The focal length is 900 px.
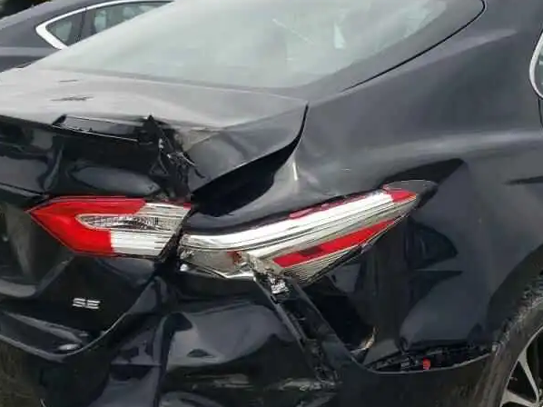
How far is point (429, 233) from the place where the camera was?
78.1 inches

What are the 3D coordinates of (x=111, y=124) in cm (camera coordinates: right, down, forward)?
(-33, -16, 189)

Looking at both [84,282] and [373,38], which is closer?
[84,282]

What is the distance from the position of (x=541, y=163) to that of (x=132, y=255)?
110 centimetres

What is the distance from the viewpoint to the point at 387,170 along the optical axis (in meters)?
1.98

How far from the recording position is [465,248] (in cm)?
204

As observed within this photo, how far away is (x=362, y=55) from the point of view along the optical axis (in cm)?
232

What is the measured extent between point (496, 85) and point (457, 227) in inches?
19.8

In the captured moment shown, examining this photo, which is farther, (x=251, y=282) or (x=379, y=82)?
(x=379, y=82)

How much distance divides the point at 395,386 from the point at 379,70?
2.56 feet

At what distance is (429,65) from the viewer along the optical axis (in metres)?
2.25

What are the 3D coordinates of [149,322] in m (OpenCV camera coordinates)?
(-0.25, 0.25, 1.88)

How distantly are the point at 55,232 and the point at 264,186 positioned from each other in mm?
463

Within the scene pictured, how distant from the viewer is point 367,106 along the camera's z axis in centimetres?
208

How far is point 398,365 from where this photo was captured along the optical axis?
193cm

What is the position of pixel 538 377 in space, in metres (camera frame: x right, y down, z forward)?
(0.72, 0.47, 2.37)

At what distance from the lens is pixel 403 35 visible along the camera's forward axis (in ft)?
7.83

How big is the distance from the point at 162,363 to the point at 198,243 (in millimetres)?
261

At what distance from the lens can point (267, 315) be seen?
1818 millimetres

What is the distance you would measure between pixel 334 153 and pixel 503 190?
0.49 meters
